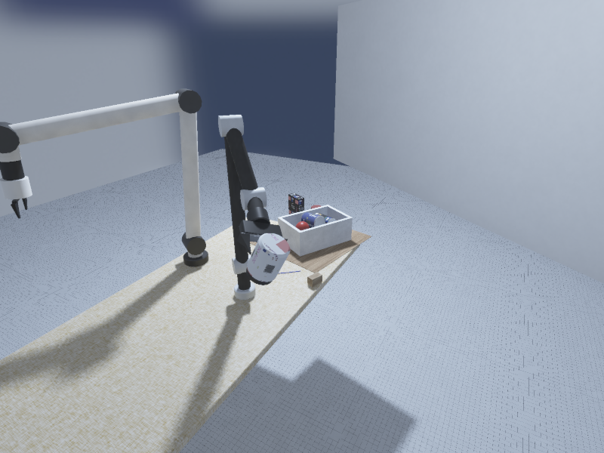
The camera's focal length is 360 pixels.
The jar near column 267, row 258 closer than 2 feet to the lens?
Nope
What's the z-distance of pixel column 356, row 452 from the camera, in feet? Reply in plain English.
I'd estimate 5.8 feet.
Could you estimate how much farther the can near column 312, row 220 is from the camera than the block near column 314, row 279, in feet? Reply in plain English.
Close to 0.9 feet.
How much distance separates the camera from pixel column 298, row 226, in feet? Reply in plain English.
Depth: 5.4 feet.
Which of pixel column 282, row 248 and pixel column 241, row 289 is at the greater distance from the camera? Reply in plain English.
Pixel column 241, row 289 is the more distant one.
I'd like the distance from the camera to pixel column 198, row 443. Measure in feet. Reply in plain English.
About 6.0 feet from the camera.
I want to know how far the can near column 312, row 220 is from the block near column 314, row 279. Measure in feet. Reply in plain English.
~1.2 feet
